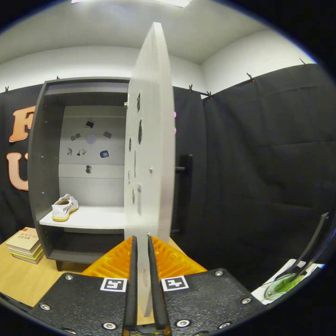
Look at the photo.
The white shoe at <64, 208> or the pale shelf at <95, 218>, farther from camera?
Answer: Looks like the pale shelf.
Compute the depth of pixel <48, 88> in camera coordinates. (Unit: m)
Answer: Estimated at 0.369 m.
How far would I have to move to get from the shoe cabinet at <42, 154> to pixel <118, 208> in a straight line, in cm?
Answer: I'd say 43.4 cm.
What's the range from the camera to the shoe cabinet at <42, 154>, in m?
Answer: The shoe cabinet at <42, 154> sits about 0.425 m away.
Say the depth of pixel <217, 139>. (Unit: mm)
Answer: It's 1095 mm away.
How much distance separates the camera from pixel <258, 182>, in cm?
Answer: About 81.0 cm from the camera.
